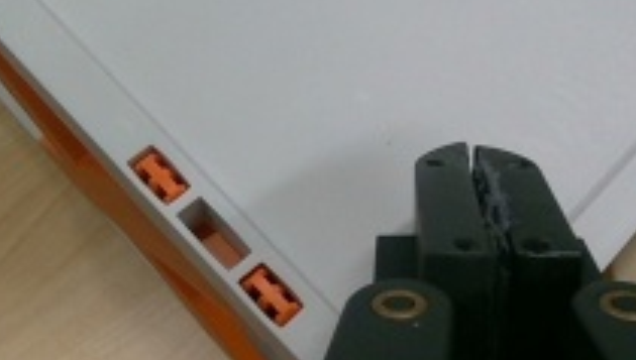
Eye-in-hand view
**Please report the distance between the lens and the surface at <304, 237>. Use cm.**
The surface at <304, 237> sits about 10.8 centimetres away.

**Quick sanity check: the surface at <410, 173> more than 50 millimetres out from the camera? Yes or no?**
Yes.

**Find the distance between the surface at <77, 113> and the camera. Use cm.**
The camera is 11.2 centimetres from the surface at <77, 113>.

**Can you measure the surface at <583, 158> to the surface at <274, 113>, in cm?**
About 5.6 centimetres, straight-line.

